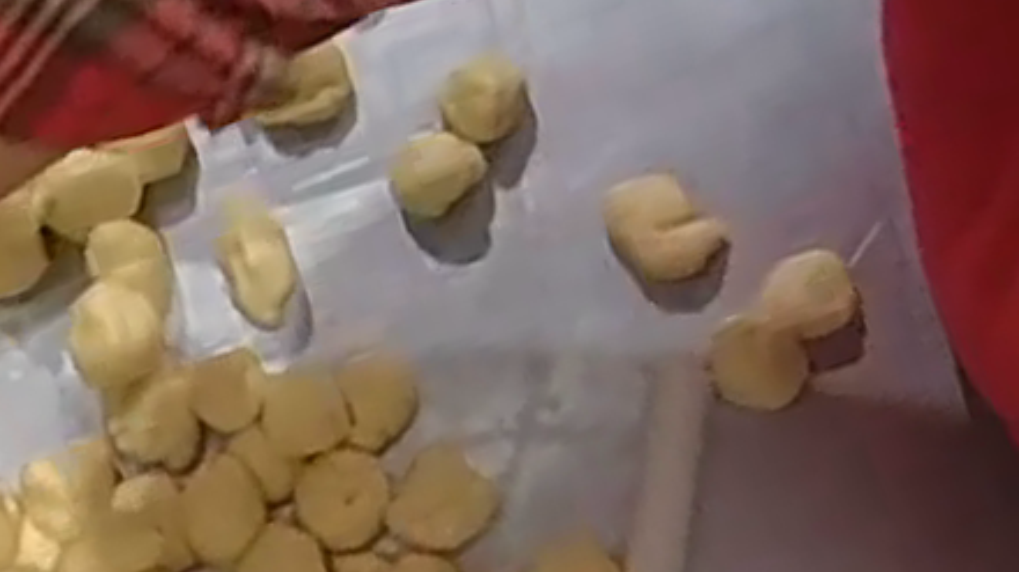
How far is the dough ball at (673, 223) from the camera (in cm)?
51.1
